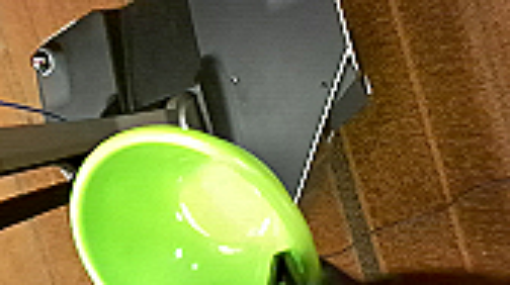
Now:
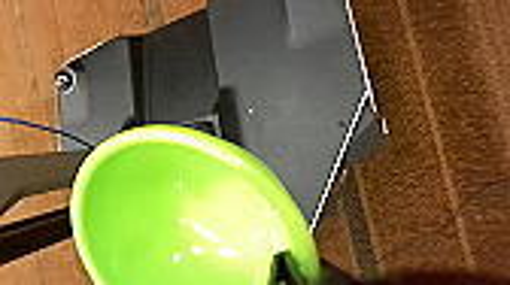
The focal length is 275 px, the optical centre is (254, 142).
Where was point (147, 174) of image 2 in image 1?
moved
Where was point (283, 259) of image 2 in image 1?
on the gripper
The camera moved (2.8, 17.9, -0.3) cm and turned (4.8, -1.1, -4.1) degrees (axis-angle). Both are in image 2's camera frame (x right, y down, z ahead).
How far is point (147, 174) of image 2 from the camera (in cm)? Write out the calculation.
In image 1: it moved, so can't triangulate
Depth ≈ 15.2 cm
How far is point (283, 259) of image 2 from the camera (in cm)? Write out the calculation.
In image 1: it moves with the camera, so can't triangulate
Depth ≈ 11.6 cm
